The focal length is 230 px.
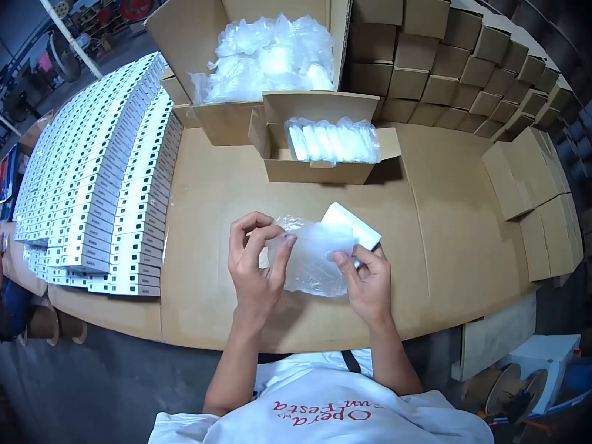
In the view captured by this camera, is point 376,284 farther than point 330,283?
No

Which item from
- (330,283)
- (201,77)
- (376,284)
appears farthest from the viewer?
(201,77)

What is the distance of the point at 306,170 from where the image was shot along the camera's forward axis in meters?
0.490

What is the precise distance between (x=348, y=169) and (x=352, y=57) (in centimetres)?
25.2

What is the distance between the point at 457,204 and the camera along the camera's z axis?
480 millimetres

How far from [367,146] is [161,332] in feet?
1.950

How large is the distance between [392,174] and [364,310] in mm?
353

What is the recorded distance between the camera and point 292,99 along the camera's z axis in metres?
0.377

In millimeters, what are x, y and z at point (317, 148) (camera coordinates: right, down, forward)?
(43, -140, 421)

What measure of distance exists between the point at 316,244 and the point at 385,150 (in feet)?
0.795

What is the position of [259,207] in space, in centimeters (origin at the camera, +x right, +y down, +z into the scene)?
(-7.9, -3.2, 49.1)

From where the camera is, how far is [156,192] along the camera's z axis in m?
0.445

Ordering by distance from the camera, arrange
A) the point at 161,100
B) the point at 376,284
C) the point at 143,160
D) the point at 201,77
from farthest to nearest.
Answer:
1. the point at 161,100
2. the point at 143,160
3. the point at 201,77
4. the point at 376,284

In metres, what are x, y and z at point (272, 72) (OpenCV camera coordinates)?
(-0.046, -0.320, 0.411)

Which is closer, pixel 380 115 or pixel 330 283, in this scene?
pixel 330 283

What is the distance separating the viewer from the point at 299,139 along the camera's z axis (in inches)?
16.98

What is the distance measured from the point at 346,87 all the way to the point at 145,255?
0.561m

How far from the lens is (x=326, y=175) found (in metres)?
0.495

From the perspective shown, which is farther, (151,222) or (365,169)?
(365,169)

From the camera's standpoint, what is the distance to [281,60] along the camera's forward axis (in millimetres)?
398

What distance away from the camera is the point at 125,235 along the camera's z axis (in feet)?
1.261

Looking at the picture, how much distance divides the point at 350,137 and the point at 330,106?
0.238ft

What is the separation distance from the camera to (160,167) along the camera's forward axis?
0.457 m
